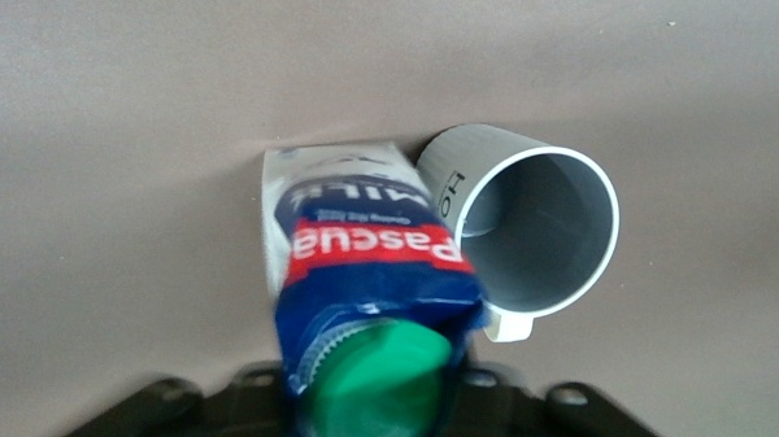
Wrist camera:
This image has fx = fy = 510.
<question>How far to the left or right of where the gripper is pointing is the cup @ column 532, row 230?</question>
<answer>Right: 75 millimetres</answer>
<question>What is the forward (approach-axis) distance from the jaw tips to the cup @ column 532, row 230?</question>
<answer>126 millimetres</answer>
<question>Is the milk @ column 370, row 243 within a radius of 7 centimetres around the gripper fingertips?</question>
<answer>Yes</answer>
